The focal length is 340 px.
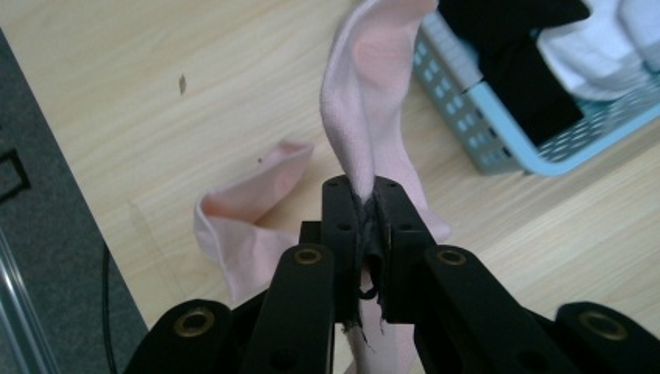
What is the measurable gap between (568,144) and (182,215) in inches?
10.86

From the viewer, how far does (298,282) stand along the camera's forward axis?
65mm

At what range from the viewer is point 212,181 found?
10.55 inches

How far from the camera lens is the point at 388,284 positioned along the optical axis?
0.268ft

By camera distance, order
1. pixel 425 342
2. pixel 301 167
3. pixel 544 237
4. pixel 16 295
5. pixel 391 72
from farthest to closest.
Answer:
pixel 16 295, pixel 544 237, pixel 301 167, pixel 391 72, pixel 425 342

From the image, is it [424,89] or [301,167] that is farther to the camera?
[424,89]

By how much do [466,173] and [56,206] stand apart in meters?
1.085

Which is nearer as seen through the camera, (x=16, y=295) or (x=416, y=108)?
(x=416, y=108)

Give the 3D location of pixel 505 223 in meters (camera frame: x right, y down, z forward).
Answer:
(0.137, 0.028, 0.263)

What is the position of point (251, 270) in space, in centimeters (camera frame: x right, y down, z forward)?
(-4.9, 5.1, 20.9)

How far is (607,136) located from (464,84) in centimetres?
8.1

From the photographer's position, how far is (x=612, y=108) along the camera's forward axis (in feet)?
0.785

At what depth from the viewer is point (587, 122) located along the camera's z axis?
0.786ft

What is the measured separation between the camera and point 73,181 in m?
0.929

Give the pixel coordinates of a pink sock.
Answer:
(361,117)

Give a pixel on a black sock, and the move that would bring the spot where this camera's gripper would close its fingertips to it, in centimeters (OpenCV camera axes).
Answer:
[519, 63], offset (13.7, -10.4, 14.7)

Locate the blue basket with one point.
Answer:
(498, 147)

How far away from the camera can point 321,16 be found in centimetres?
28.0

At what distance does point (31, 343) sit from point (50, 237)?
0.917 feet

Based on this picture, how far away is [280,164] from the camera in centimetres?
21.7
